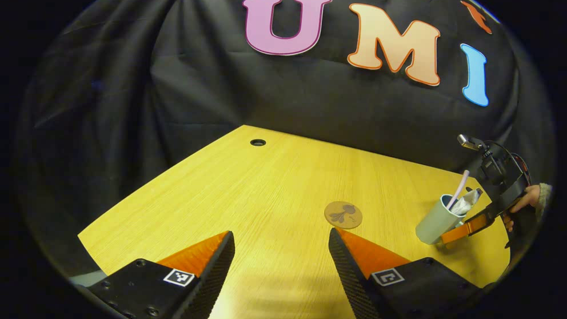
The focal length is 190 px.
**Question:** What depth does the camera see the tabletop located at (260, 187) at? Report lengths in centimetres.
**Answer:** The camera is 41.3 centimetres from the tabletop located at (260, 187).

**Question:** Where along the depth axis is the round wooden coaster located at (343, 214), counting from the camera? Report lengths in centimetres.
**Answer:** Close to 34.9 centimetres.

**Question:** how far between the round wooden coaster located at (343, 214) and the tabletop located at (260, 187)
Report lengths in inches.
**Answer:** roughly 7.7 inches

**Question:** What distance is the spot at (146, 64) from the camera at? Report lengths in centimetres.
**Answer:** I'd say 48.0 centimetres.

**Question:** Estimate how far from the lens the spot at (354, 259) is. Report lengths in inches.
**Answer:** 3.7 inches from the camera.

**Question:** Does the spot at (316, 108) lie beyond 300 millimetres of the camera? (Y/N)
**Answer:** Y

